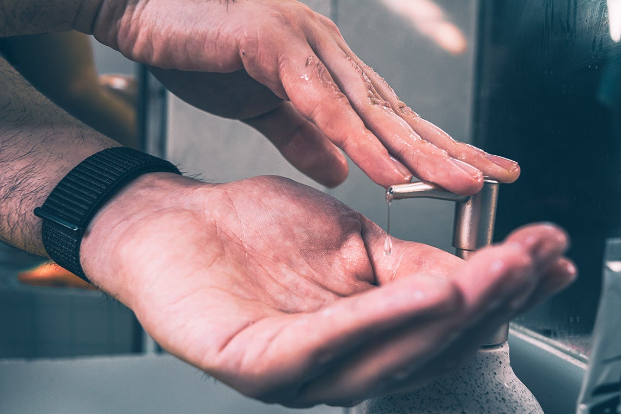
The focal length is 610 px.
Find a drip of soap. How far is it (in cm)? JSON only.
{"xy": [388, 237], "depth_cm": 24.9}
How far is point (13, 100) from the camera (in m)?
0.318
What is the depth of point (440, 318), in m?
0.162
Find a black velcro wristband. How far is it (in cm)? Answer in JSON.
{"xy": [89, 199], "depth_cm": 26.5}
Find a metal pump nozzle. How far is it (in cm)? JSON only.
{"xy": [464, 222], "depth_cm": 22.4}
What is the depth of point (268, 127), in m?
0.355
